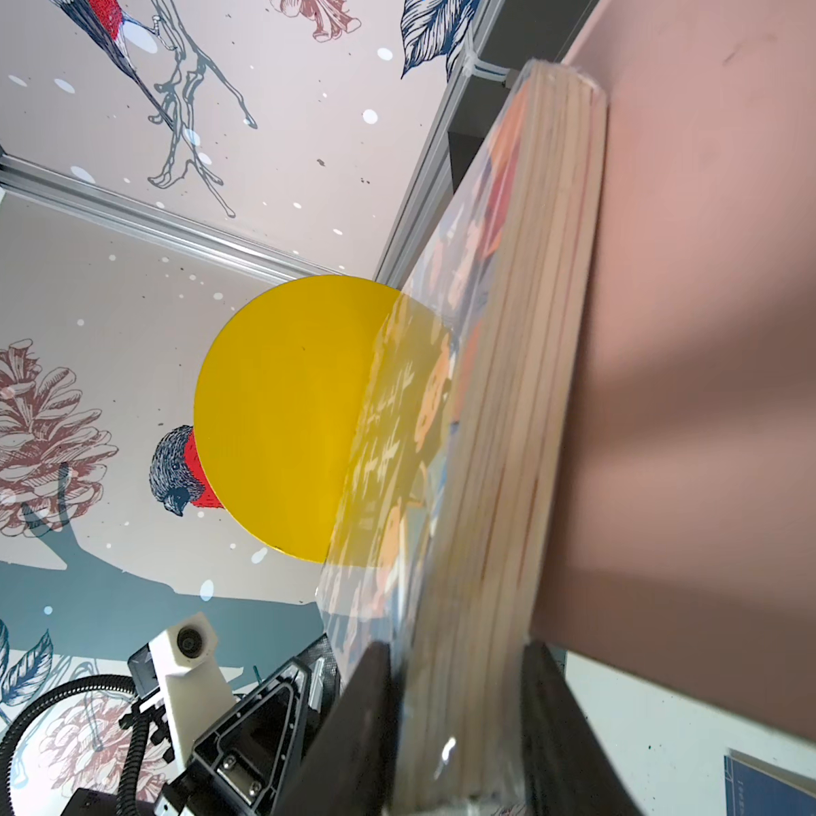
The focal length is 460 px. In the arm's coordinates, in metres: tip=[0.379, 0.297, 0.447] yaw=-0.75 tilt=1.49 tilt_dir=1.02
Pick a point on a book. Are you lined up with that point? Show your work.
Book: pixel (429, 579)
Where the gripper would land if it went straight down: (451, 663)
Error right in the image ~ 0.014 m (measured in the arm's xy plane; from this camera angle, the point appears left of the landing spot)
Error up in the image ~ 0.007 m
Image right, in the arm's axes = (cos(yaw), sin(yaw)) = (cos(-0.75), sin(-0.75)) = (0.732, -0.682)
Image up, in the arm's axes = (-sin(yaw), cos(yaw)) = (0.682, 0.732)
Move = error right * image right + error up * image up = 0.014 * (0.732, -0.682) + 0.007 * (0.682, 0.732) = (0.015, -0.004) m
Target = tip + move = (0.379, 0.297) + (0.015, -0.004) = (0.394, 0.293) m
Distance to move = sqrt(0.015**2 + (-0.004)**2) = 0.016 m
Lined up (within 0.02 m)? 0.016 < 0.02, so yes
